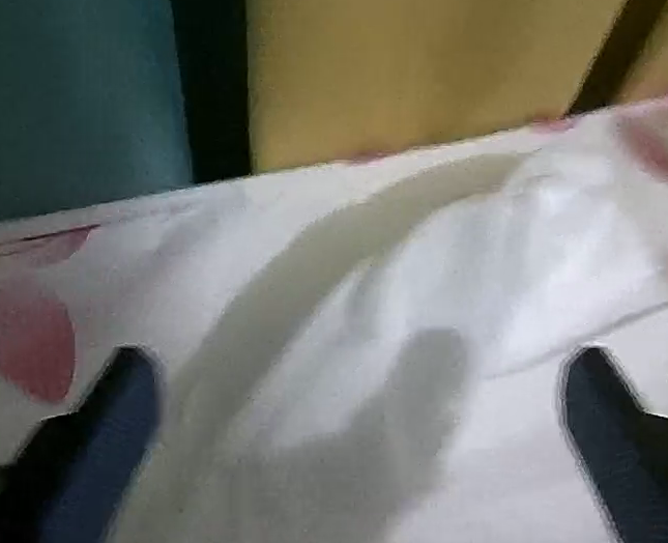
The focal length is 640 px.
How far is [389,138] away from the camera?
0.714ft

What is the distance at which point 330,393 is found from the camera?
7.03 inches

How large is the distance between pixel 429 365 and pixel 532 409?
0.033m

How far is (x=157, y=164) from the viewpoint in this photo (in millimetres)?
198

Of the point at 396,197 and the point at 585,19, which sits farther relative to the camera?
the point at 396,197

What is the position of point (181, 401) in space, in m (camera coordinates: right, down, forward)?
(-0.042, 0.037, 0.172)

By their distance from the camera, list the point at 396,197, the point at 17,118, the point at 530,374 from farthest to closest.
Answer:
the point at 396,197 > the point at 530,374 > the point at 17,118

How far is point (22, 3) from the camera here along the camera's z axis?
131 millimetres

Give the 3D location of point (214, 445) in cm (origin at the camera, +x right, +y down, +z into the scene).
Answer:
(-3.2, 4.7, 16.6)

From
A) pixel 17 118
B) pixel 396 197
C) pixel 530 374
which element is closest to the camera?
pixel 17 118

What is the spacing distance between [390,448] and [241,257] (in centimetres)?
7.6

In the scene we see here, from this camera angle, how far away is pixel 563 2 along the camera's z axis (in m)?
0.179

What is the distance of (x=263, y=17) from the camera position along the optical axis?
162mm

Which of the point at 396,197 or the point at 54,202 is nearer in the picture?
the point at 54,202

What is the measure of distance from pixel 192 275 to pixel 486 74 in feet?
0.381

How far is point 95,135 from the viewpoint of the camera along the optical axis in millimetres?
176

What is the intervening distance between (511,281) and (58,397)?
145mm

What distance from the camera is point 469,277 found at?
0.205m

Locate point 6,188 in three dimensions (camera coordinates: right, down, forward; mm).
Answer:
(-101, -23, 177)

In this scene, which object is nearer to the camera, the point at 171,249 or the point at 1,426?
the point at 1,426

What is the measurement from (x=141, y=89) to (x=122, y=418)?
10.7 centimetres

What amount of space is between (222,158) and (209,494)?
0.113 meters

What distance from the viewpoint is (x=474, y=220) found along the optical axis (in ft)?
0.718
